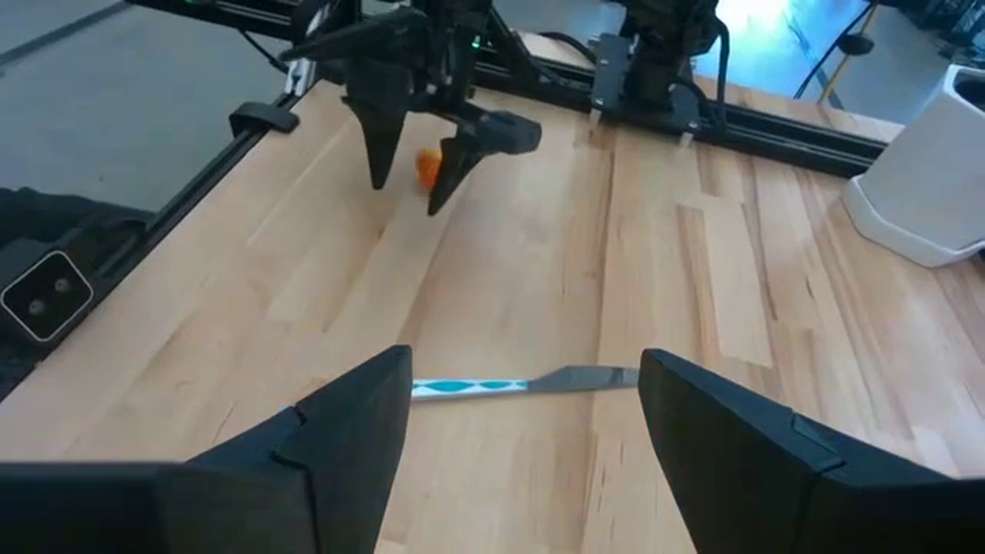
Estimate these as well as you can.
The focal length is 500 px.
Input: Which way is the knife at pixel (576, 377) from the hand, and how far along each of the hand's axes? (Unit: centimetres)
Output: 4.9 centimetres right, then 12.8 centimetres down, then 20.3 centimetres forward
